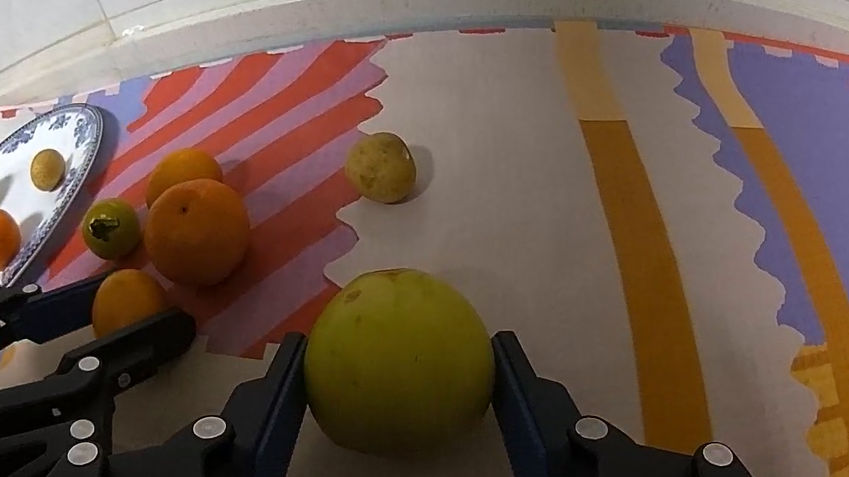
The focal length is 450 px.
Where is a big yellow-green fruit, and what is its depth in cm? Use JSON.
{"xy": [398, 365], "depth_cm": 9.3}
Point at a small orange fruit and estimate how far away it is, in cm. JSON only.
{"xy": [196, 237], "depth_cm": 14.9}
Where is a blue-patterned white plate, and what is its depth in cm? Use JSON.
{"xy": [71, 129], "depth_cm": 27.2}
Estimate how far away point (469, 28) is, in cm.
24.3
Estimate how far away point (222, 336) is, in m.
0.155
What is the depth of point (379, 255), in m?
0.169
